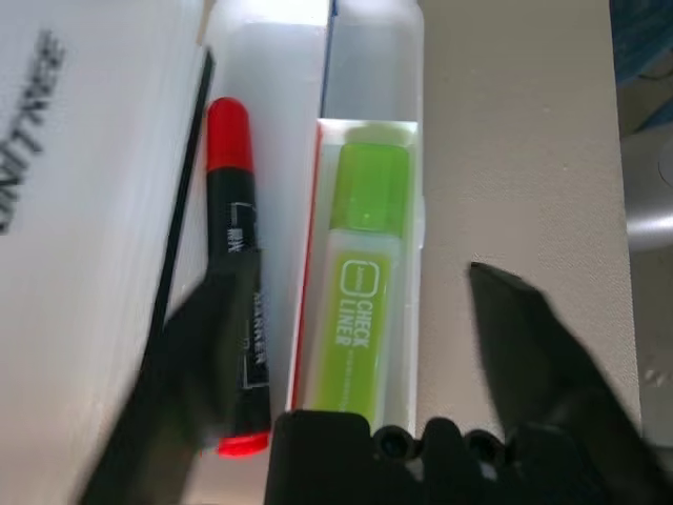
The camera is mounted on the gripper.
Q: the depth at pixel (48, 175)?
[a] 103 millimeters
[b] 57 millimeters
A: a
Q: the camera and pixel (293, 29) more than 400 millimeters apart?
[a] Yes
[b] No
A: b
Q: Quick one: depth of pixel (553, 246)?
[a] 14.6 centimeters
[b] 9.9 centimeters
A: a
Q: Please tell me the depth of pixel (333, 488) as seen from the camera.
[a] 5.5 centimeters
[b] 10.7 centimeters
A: a
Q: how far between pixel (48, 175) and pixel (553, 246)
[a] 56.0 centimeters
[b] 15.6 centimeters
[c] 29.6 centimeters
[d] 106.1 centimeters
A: b
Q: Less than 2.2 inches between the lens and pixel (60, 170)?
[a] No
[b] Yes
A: a
